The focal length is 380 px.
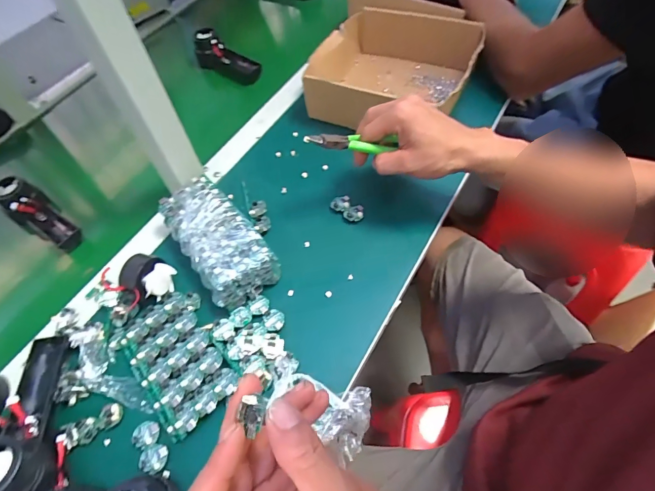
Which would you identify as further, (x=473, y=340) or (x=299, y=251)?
(x=473, y=340)

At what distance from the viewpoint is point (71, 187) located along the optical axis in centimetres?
81.6

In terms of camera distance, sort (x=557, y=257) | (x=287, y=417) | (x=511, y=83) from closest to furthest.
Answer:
(x=287, y=417) → (x=511, y=83) → (x=557, y=257)

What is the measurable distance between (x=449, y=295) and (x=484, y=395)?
19.1 centimetres

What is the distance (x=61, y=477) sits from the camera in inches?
12.63

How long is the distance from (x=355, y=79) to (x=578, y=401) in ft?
1.73

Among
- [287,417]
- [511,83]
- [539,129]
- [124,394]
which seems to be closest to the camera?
[287,417]

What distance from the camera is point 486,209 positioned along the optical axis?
0.98m

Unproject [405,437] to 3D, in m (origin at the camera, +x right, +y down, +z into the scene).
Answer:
(0.123, 0.309, 0.608)

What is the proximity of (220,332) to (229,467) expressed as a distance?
0.688 ft

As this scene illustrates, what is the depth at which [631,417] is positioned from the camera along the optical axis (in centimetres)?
23.5

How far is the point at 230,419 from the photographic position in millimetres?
216

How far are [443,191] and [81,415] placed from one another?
0.48m

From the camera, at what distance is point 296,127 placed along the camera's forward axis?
0.58m

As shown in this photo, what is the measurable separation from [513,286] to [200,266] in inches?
18.33

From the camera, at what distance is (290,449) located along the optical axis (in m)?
0.19

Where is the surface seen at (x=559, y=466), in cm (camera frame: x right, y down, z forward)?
(17.6, 16.9, 29.6)

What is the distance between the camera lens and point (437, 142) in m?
0.39

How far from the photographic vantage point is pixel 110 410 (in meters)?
0.36

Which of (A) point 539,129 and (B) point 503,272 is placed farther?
(A) point 539,129

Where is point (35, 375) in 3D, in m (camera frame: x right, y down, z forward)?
(-0.307, 0.137, 0.373)

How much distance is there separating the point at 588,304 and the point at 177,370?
862mm

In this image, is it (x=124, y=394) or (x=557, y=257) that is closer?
(x=124, y=394)
